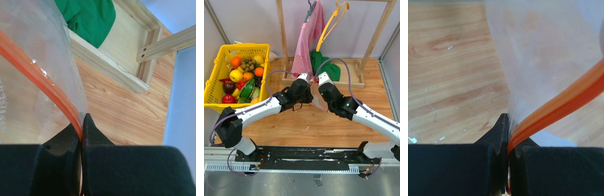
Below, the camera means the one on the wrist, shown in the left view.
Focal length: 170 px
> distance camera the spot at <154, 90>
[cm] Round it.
55 centimetres
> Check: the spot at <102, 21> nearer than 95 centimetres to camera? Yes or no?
yes
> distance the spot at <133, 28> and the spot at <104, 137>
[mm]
498 millimetres
